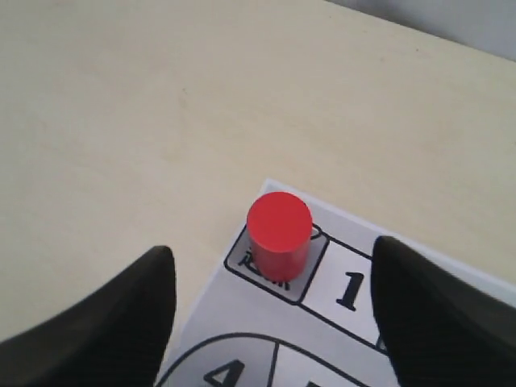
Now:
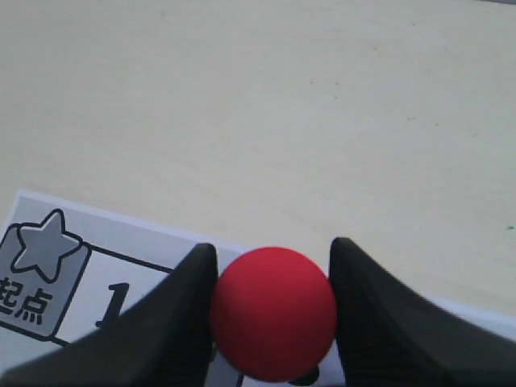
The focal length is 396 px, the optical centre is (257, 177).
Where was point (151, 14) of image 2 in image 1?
[373, 62]
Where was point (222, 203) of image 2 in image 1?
[443, 227]
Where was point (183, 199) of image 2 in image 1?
[407, 216]
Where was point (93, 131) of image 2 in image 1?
[326, 145]
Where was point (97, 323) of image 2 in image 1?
[337, 300]
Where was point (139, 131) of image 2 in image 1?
[365, 153]
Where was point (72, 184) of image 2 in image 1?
[310, 184]
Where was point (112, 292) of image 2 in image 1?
[349, 278]
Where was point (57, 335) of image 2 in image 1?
[303, 302]
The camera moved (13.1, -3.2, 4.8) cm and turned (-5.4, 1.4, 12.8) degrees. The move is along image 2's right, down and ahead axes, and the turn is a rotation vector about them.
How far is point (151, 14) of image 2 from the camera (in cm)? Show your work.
Same point in image 1: (373, 62)
Lens distortion: small
With the camera's turn undone = (373, 62) rotated by (5.4, -1.4, -12.8) degrees = (333, -1)
Disparity in x = 333 - 151 = 182 px
Pixels from centre = 333 - 257 = 76 px
Depth = (focal length · move right - pixels from centre · move ahead) / disparity = (396 · 13.1 - 76 · 4.8) / 182 = (5187.6 - 364.8) / 182 = 4822.8 / 182 = 26.5 cm
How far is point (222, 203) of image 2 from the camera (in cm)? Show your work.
Same point in image 1: (443, 227)
Lens distortion: small
With the camera's turn undone = (443, 227) rotated by (5.4, -1.4, -12.8) degrees = (433, 149)
Disparity in x = 433 - 222 = 211 px
Pixels from centre = 433 - 257 = 176 px
Depth = (focal length · move right - pixels from centre · move ahead) / disparity = (396 · 13.1 - 176 · 4.8) / 211 = (5187.6 - 844.8) / 211 = 4342.8 / 211 = 20.6 cm
